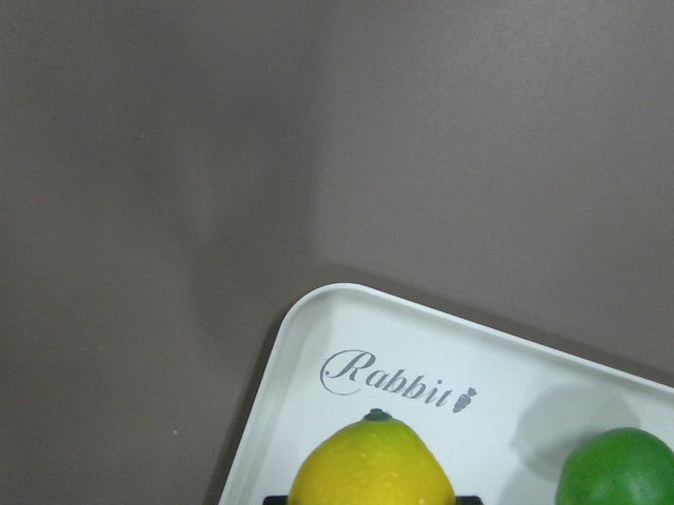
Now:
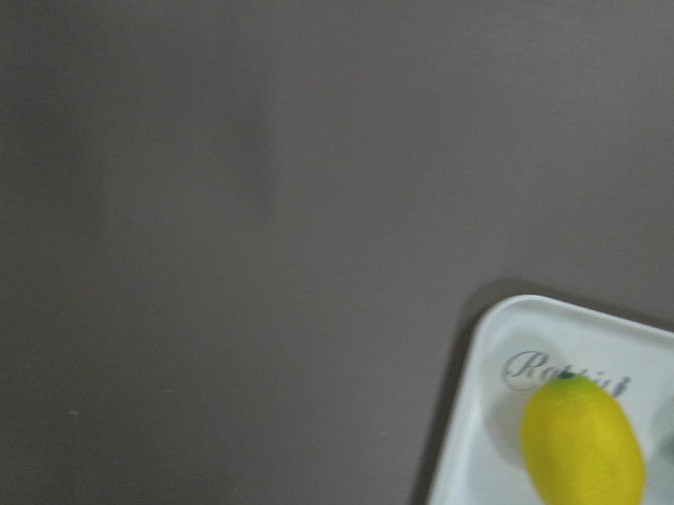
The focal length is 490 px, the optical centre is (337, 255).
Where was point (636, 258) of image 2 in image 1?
[487, 248]
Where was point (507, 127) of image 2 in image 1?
[327, 85]
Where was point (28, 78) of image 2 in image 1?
out of view
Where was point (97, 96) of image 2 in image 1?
out of view
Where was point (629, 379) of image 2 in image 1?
[475, 390]
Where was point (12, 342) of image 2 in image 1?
out of view
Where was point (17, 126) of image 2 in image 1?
out of view
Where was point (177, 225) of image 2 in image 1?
out of view
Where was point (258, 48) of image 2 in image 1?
out of view
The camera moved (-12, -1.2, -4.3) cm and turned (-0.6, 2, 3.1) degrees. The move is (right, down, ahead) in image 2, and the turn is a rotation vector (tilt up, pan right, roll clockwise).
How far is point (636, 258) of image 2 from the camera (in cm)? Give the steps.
Match in image 1: (487, 248)
Lens distortion: small
With the camera's turn undone = (487, 248) rotated by (0.6, -2, -3.1) degrees = (468, 235)
Shift in x = 468 - 636 = -168 px
Pixels from centre = 468 - 337 = 131 px
Depth = (focal length * move right - pixels from centre * move ahead) / shift = (490 * (-12) - 131 * (-4.3)) / (-168) = (-5880 - (-563.3)) / (-168) = -5316.7 / (-168) = 31.6 cm
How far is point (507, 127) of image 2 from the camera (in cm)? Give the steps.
Match in image 1: (327, 85)
Lens distortion: small
With the camera's turn undone = (327, 85) rotated by (0.6, -2, -3.1) degrees = (300, 80)
Shift in x = 300 - 507 = -207 px
Pixels from centre = 300 - 337 = -37 px
Depth = (focal length * move right - pixels from centre * move ahead) / shift = (490 * (-12) - (-37) * (-4.3)) / (-207) = (-5880 - 159.1) / (-207) = -6039.1 / (-207) = 29.2 cm
